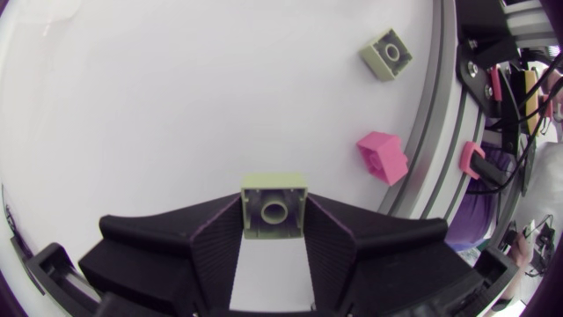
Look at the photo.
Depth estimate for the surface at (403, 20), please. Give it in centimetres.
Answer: 13.4cm
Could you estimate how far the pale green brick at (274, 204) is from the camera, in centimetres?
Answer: 9.8cm
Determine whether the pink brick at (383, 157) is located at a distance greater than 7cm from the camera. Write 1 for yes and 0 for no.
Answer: 1
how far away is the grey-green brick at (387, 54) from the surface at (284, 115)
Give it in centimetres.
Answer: 9.1cm
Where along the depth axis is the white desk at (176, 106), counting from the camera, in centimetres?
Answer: 13.5cm
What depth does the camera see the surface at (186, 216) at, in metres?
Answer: 0.056m
